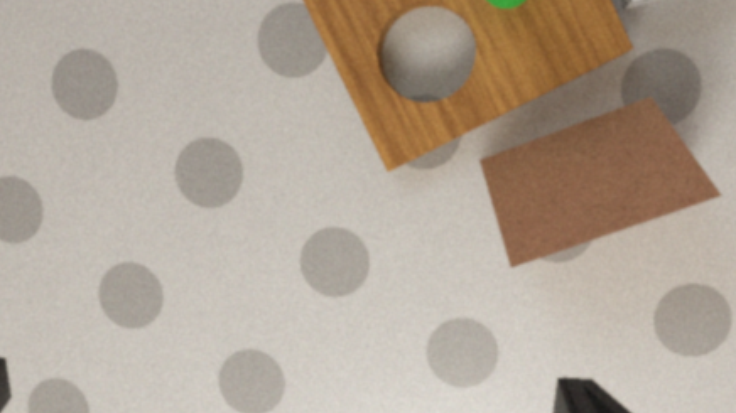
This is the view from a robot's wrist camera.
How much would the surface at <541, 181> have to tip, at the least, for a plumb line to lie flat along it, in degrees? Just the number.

27

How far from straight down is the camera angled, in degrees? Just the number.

9

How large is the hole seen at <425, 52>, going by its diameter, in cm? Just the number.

3.1

